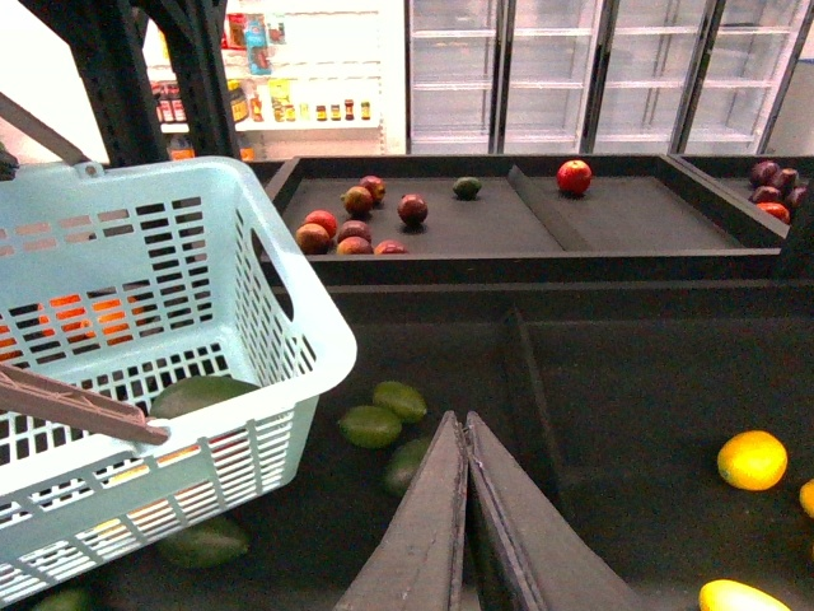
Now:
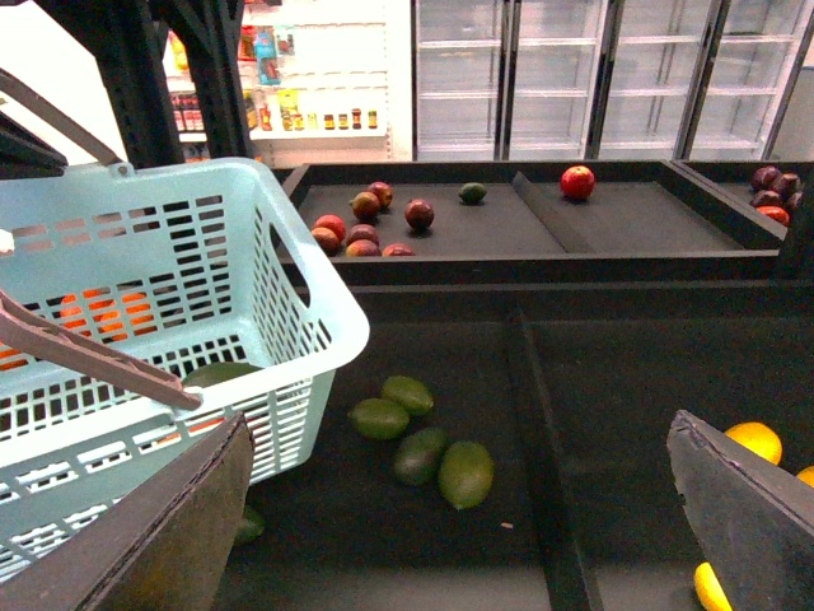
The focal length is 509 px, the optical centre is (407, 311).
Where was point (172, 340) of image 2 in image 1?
[148, 350]
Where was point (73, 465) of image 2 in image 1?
[26, 505]
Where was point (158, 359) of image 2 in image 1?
[133, 371]
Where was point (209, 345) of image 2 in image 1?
[188, 355]
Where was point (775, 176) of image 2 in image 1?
[774, 171]
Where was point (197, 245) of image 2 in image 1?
[175, 249]
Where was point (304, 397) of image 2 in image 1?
[286, 421]
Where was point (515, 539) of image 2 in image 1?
hidden
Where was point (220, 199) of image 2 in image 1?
[199, 201]
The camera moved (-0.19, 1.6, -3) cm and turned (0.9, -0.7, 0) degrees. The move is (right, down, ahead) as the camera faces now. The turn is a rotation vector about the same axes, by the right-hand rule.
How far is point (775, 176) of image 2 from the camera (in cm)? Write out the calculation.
Match in image 1: (774, 171)
Lens distortion: small
Corrected for the turn = (774, 171) rotated by (-0.9, 0.7, 0) degrees = (782, 178)
Disparity in x = 782 − 775 = 7 px, too small to triangulate
Depth by eye ≈ 144.7 cm
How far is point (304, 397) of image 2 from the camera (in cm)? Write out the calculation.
Match in image 1: (286, 421)
Lens distortion: small
Corrected for the turn = (286, 421) rotated by (-0.9, 0.7, 0) degrees = (292, 429)
Disparity in y = 429 − 397 = 32 px
Pixels from centre = 429 − 311 = 118 px
Depth = (focal length × move down − pixels from centre × move ahead) ÷ disparity = (509 × 1.6 − 118 × (-3)) ÷ 32 = (814.4 − (-354)) ÷ 32 = 1168.4 ÷ 32 = 36.5 cm
